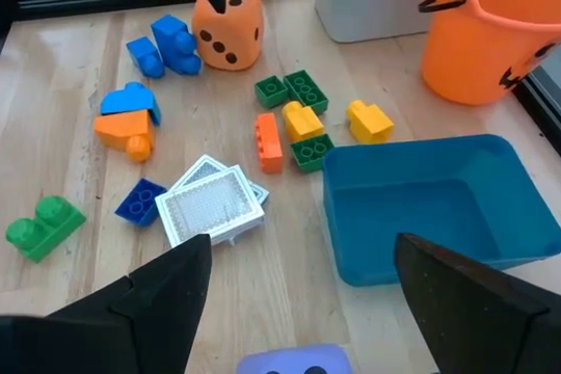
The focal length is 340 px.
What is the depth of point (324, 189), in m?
0.337
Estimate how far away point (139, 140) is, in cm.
38.1
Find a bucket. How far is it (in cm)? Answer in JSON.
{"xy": [492, 37], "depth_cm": 33.1}
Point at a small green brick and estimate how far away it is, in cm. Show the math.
Location: (271, 89)
Endpoints: (259, 98), (284, 85)
Apparent size = sqrt((284 - 259)^2 + (98 - 85)^2) = 28 px
Real size ≈ 3.8 cm
Depth = focal length * real size / apparent size = 340 * 3.8 / 28 = 46.1 cm
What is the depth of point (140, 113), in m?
0.397
